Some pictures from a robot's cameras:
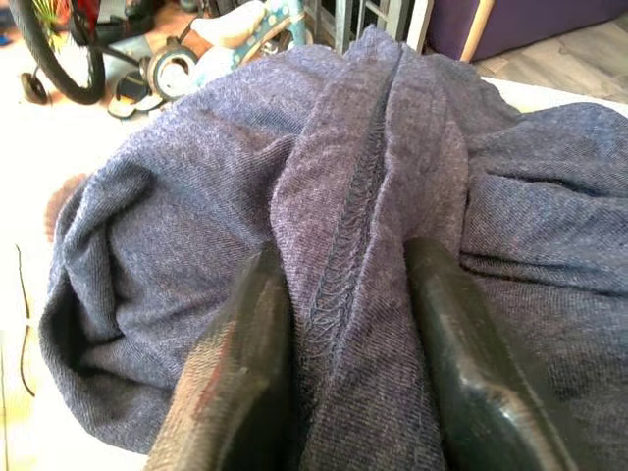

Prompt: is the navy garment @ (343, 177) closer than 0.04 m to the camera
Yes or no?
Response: no

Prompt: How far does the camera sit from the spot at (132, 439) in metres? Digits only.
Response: 0.100

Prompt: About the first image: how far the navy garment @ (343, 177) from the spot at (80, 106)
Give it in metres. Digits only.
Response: 1.268

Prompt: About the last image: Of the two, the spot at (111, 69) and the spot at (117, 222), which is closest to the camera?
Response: spot at (117, 222)

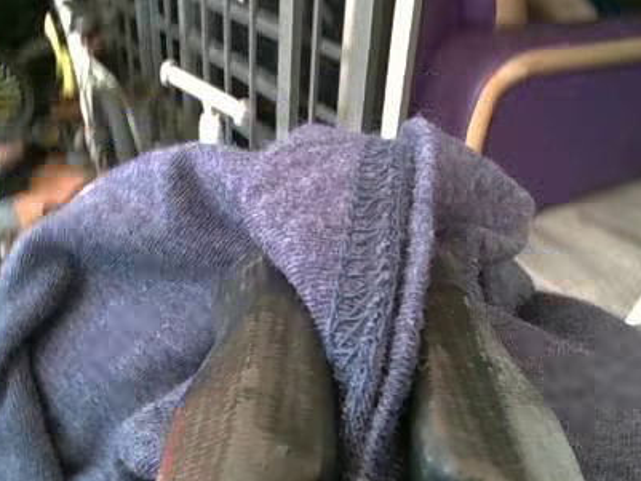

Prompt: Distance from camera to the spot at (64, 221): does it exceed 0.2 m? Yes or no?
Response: no

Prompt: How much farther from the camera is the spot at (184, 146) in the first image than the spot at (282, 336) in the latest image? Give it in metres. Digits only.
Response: 0.043

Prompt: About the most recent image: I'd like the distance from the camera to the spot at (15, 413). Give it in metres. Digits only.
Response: 0.110

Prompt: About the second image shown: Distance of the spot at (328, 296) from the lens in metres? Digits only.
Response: 0.069

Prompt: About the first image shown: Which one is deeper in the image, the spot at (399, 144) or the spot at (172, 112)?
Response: spot at (172, 112)

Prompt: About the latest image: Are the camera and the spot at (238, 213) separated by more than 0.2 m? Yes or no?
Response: no

